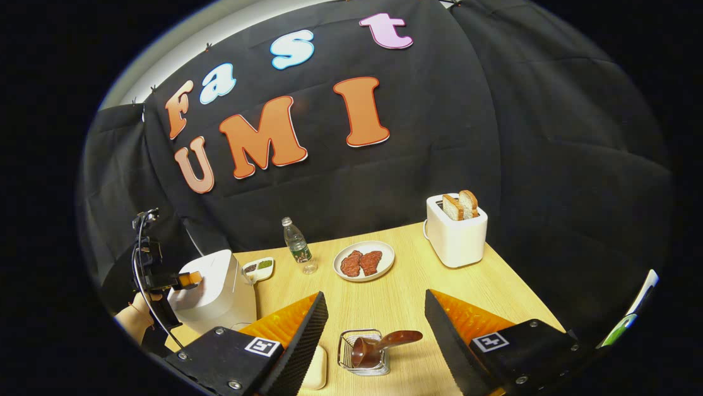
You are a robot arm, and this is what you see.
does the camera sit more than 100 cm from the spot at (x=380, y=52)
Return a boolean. False
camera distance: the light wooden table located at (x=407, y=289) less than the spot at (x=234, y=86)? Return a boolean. True
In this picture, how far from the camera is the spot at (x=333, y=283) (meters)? I'd say 0.568 m.
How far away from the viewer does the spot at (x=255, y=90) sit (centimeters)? Somewhere near 65.1 cm.
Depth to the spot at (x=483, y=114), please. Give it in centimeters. Roughly 61.9 cm from the viewpoint.
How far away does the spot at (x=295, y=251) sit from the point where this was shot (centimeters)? I'd estimate 61.8 cm.
